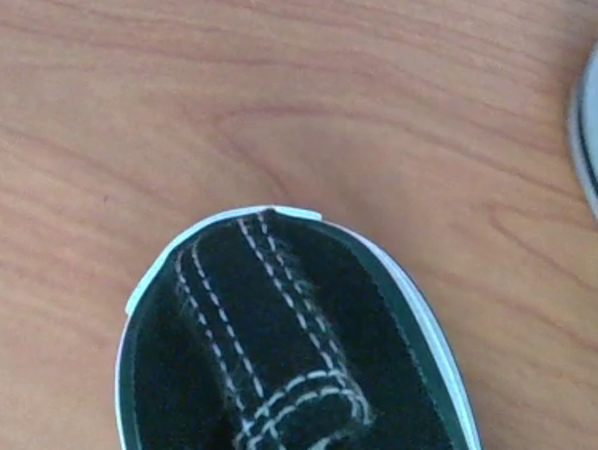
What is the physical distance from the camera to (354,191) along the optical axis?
150 mm

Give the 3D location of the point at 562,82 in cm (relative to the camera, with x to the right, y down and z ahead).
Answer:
(6.2, -3.4, 14.9)

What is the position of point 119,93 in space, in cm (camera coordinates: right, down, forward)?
(-4.4, -3.2, 15.1)

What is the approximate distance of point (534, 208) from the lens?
0.488 ft

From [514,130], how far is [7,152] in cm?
12.3

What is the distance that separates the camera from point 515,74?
150 mm

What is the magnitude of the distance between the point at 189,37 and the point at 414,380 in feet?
0.32

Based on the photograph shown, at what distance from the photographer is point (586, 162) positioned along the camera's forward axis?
142 millimetres

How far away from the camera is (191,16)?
15.2 centimetres

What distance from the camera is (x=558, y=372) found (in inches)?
5.82

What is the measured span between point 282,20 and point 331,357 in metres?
0.10

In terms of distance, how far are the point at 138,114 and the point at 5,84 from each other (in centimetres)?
3.5

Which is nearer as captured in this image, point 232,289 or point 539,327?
point 232,289

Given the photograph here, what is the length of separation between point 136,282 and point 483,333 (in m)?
0.08

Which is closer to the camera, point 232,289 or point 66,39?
point 232,289

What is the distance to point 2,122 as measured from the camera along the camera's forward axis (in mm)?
152

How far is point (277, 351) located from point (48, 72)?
0.11 m

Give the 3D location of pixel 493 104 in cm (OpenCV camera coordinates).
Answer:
(4.6, -2.8, 15.0)

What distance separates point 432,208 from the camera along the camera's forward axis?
0.490 ft

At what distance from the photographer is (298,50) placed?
151mm
